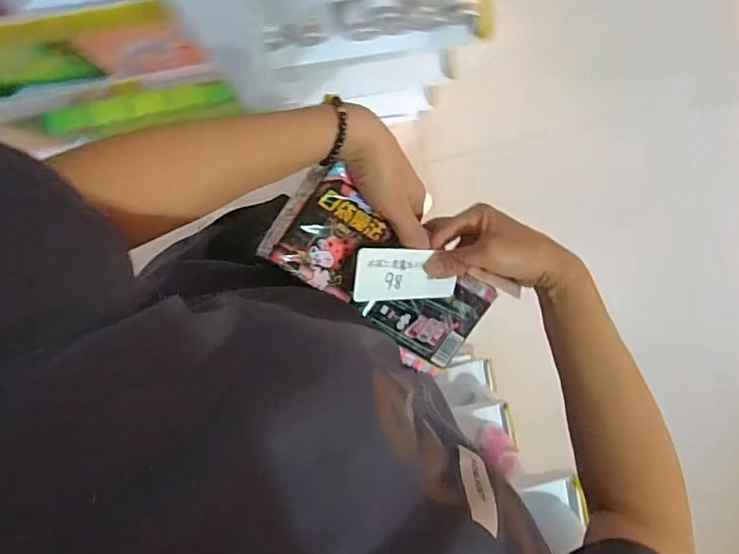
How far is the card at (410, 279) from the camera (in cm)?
42.6
